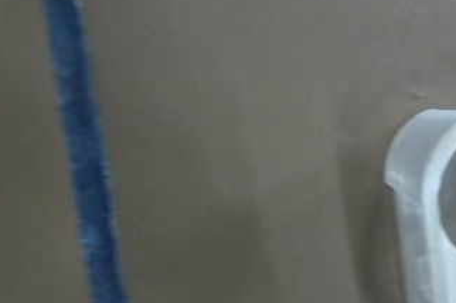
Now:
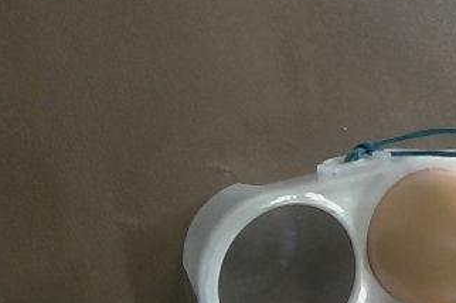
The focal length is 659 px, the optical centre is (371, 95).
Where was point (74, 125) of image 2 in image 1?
[302, 52]
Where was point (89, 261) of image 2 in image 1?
[313, 172]
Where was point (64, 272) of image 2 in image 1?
[294, 181]
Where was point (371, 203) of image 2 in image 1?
out of view
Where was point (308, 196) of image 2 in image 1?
out of view
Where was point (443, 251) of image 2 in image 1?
out of view
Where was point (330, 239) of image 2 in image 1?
out of view
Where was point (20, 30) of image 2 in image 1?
out of view
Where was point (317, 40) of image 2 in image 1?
out of view
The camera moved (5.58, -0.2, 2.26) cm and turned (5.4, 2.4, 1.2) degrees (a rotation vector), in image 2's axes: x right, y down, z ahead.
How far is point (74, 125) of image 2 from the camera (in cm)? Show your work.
In image 1: (302, 52)
Lens distortion: small
Without the rotation = (302, 52) rotated by (-5.4, -2.4, -1.2) degrees = (274, 116)
Shift in x = 274 − 74 = 200 px
Pixels from centre = 274 − 371 = -97 px
Depth = (focal length × move right − pixels from centre × move ahead) / shift = (659 × 5.58 − (-97) × 2.26) / 200 = (3677.22 − (-219.22)) / 200 = 3896.44 / 200 = 19.5 cm
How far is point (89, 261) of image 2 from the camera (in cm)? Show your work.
In image 1: (313, 172)
Lens distortion: small
Without the rotation = (313, 172) rotated by (-5.4, -2.4, -1.2) degrees = (286, 238)
Shift in x = 286 − 89 = 197 px
Pixels from centre = 286 − 371 = -85 px
Depth = (focal length × move right − pixels from centre × move ahead) / shift = (659 × 5.58 − (-85) × 2.26) / 197 = (3677.22 − (-192.1)) / 197 = 3869.32 / 197 = 19.6 cm
